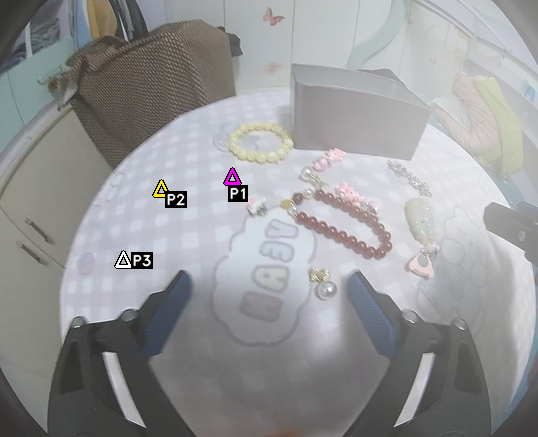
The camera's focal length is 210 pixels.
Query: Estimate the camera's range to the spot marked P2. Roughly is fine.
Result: 7 inches
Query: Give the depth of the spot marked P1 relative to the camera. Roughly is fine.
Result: 7 inches
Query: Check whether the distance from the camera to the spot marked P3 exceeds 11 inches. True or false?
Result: False
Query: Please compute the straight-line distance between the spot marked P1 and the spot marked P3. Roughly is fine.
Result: 4 inches
